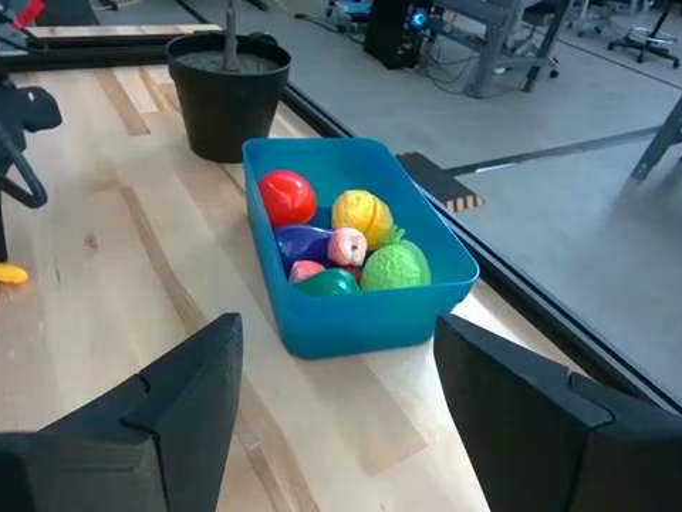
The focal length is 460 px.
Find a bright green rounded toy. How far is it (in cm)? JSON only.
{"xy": [397, 269], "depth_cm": 31.2}
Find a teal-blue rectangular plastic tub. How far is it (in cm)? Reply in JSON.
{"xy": [333, 326], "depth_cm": 27.8}
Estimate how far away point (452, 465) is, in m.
0.259
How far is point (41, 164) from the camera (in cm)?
42.7
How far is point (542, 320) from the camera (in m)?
0.344
